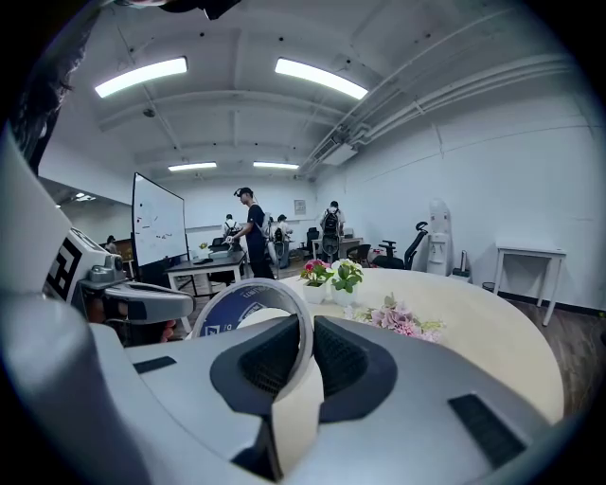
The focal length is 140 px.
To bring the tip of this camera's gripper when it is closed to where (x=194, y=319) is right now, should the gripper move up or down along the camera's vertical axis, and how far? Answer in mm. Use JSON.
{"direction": "down", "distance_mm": 953}

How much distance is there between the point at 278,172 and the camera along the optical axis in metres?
4.73

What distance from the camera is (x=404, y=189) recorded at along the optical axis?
2399mm

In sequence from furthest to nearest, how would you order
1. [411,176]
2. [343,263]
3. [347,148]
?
[347,148]
[411,176]
[343,263]

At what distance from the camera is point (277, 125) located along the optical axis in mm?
2750

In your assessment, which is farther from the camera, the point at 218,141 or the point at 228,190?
the point at 228,190

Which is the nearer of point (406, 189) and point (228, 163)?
point (406, 189)

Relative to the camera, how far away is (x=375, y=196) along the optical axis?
122.60 inches

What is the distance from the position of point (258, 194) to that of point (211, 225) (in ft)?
6.23

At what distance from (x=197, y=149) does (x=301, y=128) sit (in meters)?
2.77

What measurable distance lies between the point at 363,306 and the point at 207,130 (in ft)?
13.95

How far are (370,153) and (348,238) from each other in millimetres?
2266

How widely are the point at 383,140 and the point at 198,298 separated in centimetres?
504.3

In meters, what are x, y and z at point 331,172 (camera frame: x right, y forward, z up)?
(0.909, 4.557, 2.518)

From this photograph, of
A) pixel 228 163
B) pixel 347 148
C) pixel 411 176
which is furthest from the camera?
pixel 228 163

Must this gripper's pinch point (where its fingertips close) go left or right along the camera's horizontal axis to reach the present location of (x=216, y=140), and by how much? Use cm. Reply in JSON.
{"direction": "left", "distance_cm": 226.3}

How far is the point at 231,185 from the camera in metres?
4.36

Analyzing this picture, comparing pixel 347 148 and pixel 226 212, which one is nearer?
pixel 347 148

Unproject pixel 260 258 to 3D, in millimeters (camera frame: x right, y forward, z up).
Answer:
(-676, 2120, -181)

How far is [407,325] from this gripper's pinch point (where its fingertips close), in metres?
0.26

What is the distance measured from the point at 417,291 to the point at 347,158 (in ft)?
13.42

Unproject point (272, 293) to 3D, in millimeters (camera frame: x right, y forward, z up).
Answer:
(-30, 126, -43)

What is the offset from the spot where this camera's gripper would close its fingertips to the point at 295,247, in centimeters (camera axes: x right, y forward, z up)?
(-35.3, 533.3, -0.4)

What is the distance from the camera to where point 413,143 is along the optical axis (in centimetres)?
199.6

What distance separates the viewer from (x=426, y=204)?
204.3cm

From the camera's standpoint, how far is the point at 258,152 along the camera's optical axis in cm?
353.3

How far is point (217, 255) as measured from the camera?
176.5 cm
